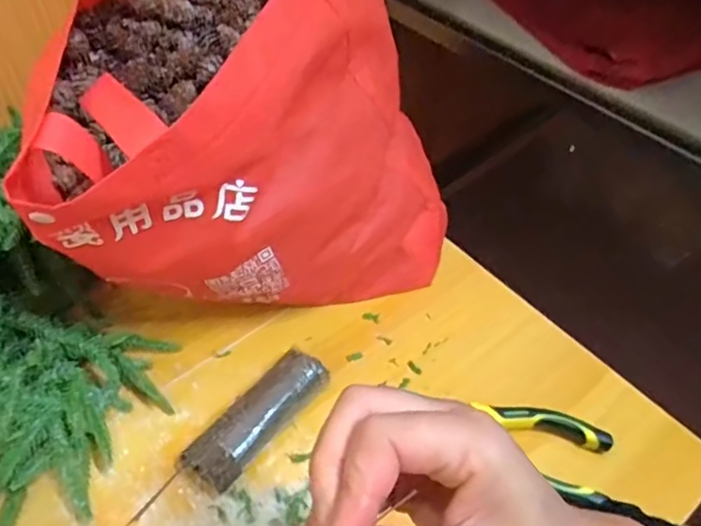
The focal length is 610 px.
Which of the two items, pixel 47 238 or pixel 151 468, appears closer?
pixel 47 238

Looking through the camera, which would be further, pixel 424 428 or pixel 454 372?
pixel 454 372

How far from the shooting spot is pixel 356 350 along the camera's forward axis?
47.5 centimetres

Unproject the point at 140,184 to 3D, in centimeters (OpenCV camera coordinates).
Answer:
(-10.5, -3.9, 30.4)

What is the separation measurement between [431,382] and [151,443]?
205mm

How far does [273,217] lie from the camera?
37.9 centimetres

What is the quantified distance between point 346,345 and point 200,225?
0.17 meters

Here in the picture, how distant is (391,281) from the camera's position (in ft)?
1.67

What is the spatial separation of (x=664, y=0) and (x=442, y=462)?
57.6 centimetres

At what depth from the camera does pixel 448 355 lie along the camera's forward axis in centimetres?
48.0

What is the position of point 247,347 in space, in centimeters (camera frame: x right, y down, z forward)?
(-8.0, 6.6, 47.2)

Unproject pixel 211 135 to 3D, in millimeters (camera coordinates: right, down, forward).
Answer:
(-72, -66, 313)

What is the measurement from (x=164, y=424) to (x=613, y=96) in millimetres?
522

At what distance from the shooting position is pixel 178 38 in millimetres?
504

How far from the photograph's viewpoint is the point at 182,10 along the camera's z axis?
50.9 cm

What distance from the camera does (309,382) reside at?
1.401ft

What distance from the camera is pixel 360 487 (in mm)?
190

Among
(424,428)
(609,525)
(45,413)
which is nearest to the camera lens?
(424,428)

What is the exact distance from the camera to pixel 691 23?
56.8cm

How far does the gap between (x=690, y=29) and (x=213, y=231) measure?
1.608 feet

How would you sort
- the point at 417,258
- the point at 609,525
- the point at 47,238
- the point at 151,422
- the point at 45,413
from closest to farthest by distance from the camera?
the point at 609,525
the point at 47,238
the point at 45,413
the point at 151,422
the point at 417,258

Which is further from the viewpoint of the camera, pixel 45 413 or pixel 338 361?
pixel 338 361

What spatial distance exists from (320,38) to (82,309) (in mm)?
287
